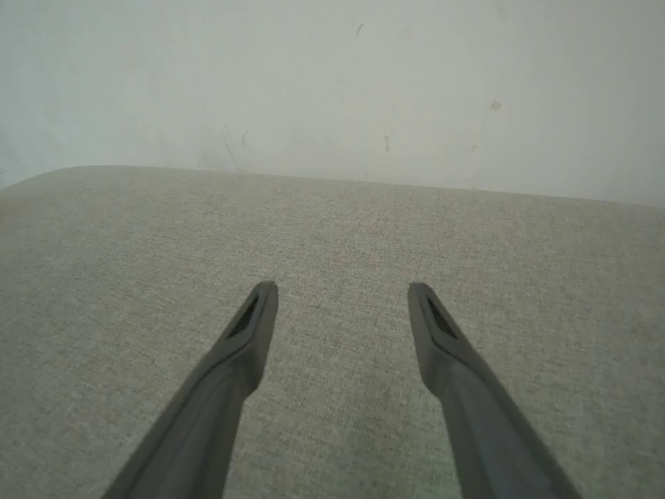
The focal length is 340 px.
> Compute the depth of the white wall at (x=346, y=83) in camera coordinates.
About 418 mm from the camera.
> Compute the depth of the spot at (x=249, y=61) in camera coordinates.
About 452 mm from the camera.
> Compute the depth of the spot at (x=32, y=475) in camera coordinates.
About 126 mm from the camera.
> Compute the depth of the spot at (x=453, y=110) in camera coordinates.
About 385 mm from the camera.
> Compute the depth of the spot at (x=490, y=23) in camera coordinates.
About 322 mm from the camera.
